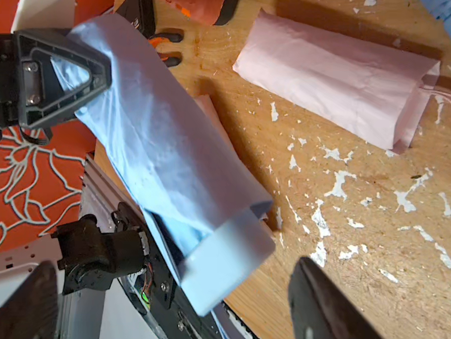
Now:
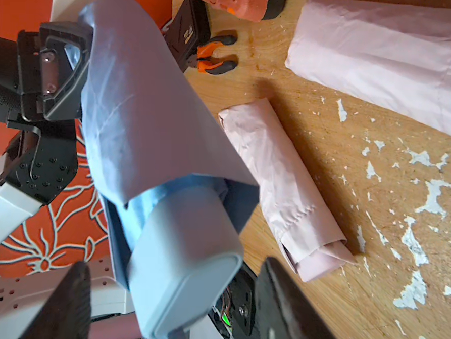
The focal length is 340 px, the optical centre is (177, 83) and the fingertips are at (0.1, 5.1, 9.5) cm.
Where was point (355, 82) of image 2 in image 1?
[294, 89]
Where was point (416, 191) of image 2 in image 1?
[326, 179]
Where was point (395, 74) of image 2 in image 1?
[326, 86]
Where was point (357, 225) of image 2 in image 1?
[277, 207]
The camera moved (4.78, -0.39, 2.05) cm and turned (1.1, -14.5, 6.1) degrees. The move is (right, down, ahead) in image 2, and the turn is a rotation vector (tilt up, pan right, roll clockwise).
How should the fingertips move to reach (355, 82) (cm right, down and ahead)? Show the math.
In image 1: (294, 89)
Lens distortion: small
Without the rotation = (294, 89) rotated by (-1.1, 14.5, -6.1) degrees = (402, 78)
Disparity in x = 402 − 355 = 47 px
Pixels from centre = 402 − 177 = 225 px
Depth = (focal length × move right − pixels from centre × move ahead) ÷ disparity = (340 × 4.78 − 225 × 2.05) ÷ 47 = (1625.2 − 461.25) ÷ 47 = 1163.95 ÷ 47 = 24.8 cm
Right of the camera = (x − centre x) × depth ÷ focal length = (355 − 177) × 24.8 ÷ 340 = 13.0 cm
Down from the camera = (y − centre y) × depth ÷ focal length = (82 − 83) × 24.8 ÷ 340 = -0.1 cm
From the fingertips = (right, down, depth) − fingertips = (13.0, -0.1, 24.8) − (0.1, 5.1, 9.5) = (12.9, -5.2, 15.3) cm
If I closed now, would that point be between the fingertips? no
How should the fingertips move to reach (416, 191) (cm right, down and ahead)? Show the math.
In image 1: (326, 179)
Lens distortion: small
Without the rotation = (326, 179) rotated by (-1.1, 14.5, -6.1) degrees = (458, 179)
Disparity in x = 458 − 416 = 42 px
Pixels from centre = 458 − 177 = 281 px
Depth = (focal length × move right − pixels from centre × move ahead) ÷ disparity = (340 × 4.78 − 281 × 2.05) ÷ 42 = (1625.2 − 576.05) ÷ 42 = 1049.15 ÷ 42 = 25.0 cm
Right of the camera ≈ 17.7 cm
Down from the camera ≈ 7.4 cm
From the fingertips = (right, down, depth) − fingertips = (17.7, 7.4, 25.0) − (0.1, 5.1, 9.5) = (17.6, 2.3, 15.5) cm
If I closed now, would that point be between the fingertips? no
